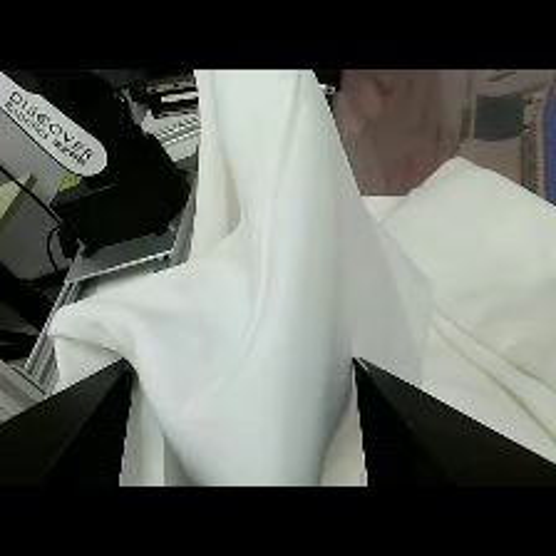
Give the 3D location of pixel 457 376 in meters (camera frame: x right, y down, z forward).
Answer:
(0.140, 0.044, 0.368)

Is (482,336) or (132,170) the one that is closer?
(482,336)

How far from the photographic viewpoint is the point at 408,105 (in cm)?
60.8

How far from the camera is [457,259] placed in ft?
1.424

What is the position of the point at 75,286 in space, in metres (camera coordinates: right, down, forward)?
(-0.193, -0.025, 0.661)

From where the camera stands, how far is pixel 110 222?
64.1cm

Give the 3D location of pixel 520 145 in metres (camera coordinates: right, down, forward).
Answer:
(0.237, -0.139, 0.485)

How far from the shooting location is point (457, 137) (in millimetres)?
532

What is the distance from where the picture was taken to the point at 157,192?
2.072ft

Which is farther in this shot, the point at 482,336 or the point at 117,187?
the point at 117,187

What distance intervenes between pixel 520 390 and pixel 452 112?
330mm

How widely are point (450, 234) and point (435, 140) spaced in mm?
140

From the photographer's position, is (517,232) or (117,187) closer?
(517,232)

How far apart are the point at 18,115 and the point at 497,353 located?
46.8 cm

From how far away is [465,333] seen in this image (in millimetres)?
390

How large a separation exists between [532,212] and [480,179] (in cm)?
5.9

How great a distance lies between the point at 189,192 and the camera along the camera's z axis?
67.4 centimetres

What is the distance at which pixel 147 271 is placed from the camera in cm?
62.8

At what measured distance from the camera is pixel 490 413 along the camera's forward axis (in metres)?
0.339

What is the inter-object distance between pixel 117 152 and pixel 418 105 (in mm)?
319

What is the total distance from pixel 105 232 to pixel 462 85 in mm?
413
